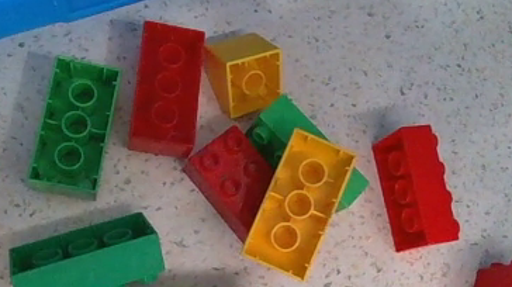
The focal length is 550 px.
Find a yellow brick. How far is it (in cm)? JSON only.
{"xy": [312, 173], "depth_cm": 25.5}
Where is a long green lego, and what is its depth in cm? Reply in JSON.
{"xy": [109, 255], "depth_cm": 23.6}
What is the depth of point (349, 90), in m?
0.322
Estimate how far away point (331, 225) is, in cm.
30.1
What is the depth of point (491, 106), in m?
0.345
